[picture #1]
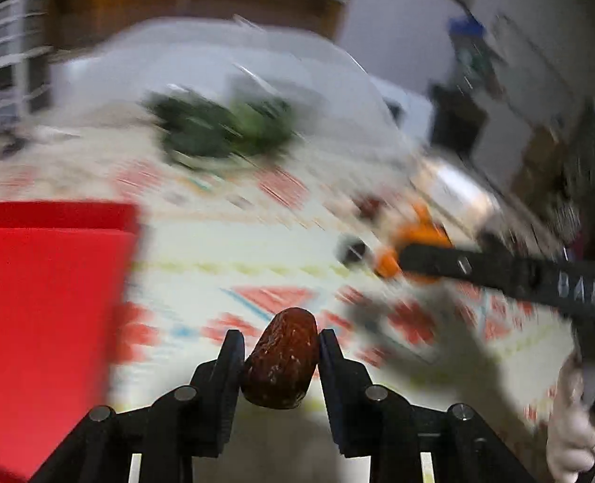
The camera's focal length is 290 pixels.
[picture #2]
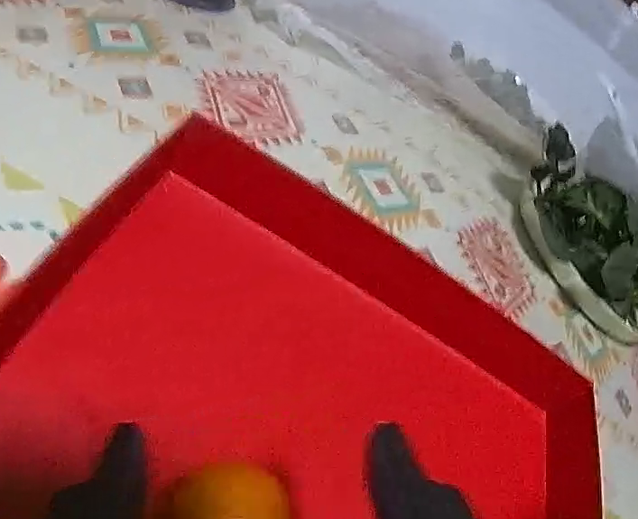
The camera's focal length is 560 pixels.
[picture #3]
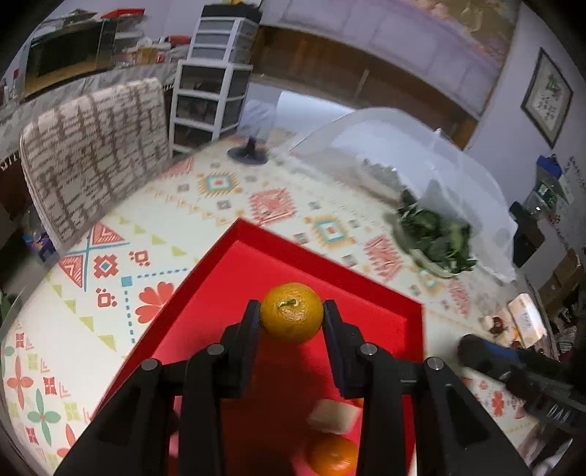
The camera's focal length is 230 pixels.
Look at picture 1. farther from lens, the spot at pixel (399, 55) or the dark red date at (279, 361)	spot at pixel (399, 55)
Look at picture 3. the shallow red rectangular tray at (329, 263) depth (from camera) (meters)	0.229
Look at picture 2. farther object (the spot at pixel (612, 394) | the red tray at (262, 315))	spot at pixel (612, 394)
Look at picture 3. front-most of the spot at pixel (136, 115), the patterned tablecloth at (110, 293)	patterned tablecloth at (110, 293)
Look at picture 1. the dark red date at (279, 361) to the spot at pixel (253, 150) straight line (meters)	0.313
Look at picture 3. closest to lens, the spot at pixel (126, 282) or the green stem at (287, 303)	green stem at (287, 303)
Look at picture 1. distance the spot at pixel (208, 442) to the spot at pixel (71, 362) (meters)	0.146
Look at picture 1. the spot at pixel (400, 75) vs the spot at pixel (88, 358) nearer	spot at pixel (88, 358)
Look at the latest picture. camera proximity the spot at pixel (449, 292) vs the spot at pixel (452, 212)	spot at pixel (449, 292)
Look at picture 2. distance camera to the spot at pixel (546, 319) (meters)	0.339
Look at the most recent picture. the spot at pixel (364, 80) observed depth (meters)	1.070
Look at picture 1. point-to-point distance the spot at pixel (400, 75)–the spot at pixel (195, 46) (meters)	1.369
